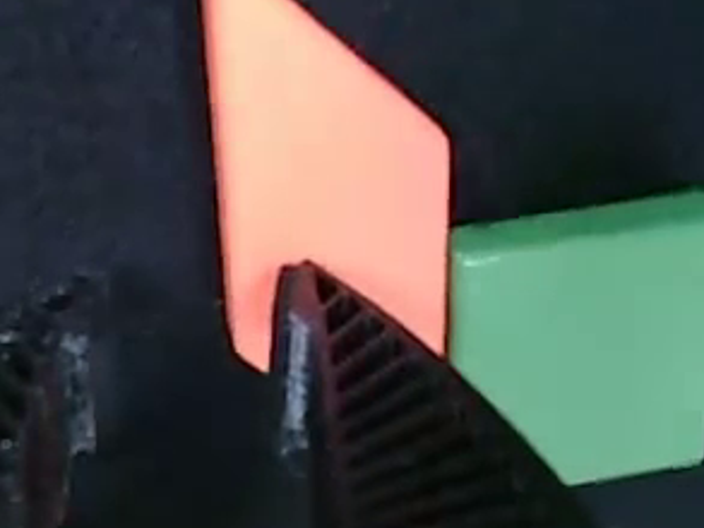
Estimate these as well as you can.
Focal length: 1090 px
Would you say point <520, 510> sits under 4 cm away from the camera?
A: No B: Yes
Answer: A
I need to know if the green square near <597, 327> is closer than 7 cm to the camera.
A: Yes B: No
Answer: B
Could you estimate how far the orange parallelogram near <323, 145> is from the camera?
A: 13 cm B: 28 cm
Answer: A
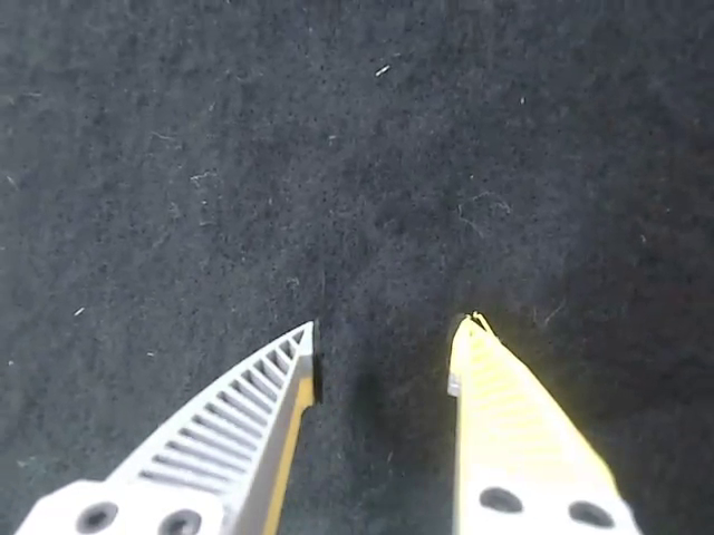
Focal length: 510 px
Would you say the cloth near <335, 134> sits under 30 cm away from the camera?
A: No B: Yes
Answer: B
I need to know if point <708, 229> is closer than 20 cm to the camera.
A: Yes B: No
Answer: A
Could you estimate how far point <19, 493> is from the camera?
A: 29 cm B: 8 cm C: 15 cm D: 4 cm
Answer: C
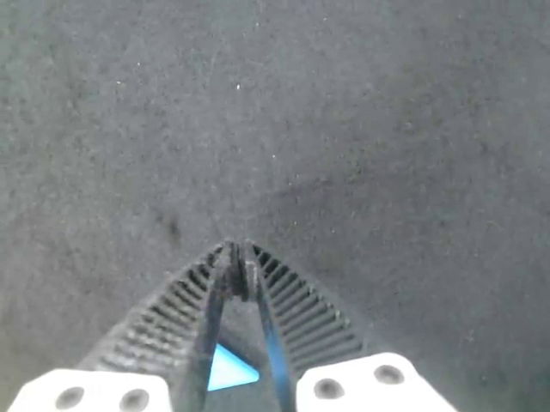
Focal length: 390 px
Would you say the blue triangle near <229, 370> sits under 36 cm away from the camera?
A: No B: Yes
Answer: B
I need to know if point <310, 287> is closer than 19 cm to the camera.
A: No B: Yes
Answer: B
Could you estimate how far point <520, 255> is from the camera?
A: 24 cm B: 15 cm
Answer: B
